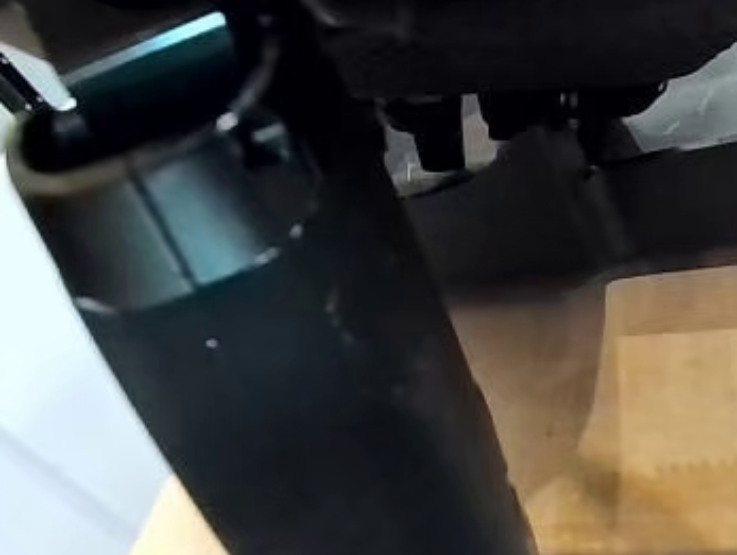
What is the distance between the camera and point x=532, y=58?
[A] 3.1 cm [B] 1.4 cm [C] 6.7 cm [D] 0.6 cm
[C] 6.7 cm

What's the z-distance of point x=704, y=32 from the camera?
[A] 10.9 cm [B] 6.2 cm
[B] 6.2 cm

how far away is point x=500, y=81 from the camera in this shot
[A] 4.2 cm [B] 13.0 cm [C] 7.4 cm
[C] 7.4 cm

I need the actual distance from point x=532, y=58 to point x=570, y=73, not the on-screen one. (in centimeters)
0.7 cm

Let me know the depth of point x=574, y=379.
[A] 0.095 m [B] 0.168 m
[A] 0.095 m

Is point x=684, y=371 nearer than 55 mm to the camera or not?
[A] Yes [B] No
[B] No

